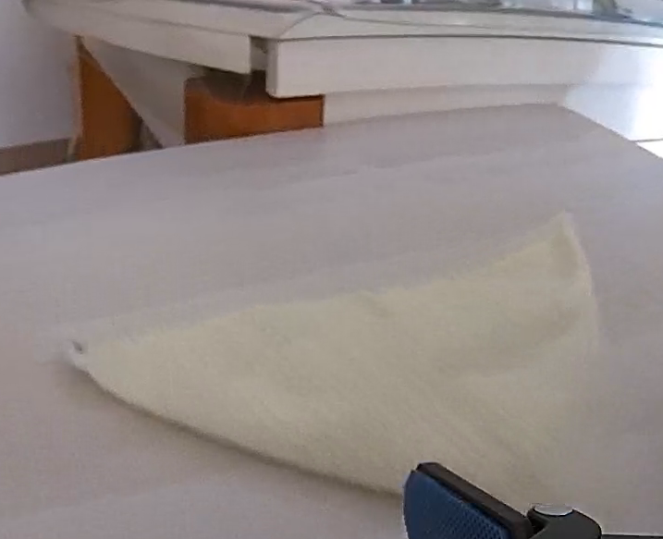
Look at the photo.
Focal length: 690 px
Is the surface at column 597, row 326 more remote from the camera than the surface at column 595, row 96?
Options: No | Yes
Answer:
No
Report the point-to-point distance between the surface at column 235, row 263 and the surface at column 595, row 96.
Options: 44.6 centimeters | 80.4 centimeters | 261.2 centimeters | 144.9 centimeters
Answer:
44.6 centimeters
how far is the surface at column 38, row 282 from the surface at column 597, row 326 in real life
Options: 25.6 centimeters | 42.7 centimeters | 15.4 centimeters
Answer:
25.6 centimeters
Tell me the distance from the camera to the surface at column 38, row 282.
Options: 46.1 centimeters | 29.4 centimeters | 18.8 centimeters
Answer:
29.4 centimeters
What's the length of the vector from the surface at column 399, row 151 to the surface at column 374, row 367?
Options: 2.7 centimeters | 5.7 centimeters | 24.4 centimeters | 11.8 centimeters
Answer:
24.4 centimeters
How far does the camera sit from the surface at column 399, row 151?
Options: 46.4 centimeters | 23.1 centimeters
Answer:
46.4 centimeters
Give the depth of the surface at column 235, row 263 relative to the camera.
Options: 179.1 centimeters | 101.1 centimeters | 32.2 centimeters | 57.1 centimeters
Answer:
32.2 centimeters
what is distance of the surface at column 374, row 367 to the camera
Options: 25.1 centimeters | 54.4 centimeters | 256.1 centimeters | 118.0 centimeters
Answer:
25.1 centimeters
